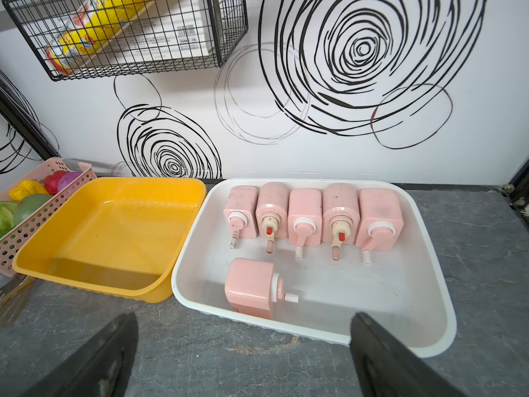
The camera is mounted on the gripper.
The end pink sharpener @ <254, 286> sideways from the fingers: how far in centimetres? About 1.4 cm right.
Give the horizontal offset in the image from the fingertips to the white storage box @ <398, 290>. (Unit: centimetres) Roughly 22.7 cm right.
Is the gripper going to be short of the white storage box @ <398, 290> even after moving 38 cm in the direction it points? nope
How far forward, along the gripper's axis, is the end pink sharpener @ <254, 286> from the tips of the jaws in centimetres? Around 15.1 cm forward.
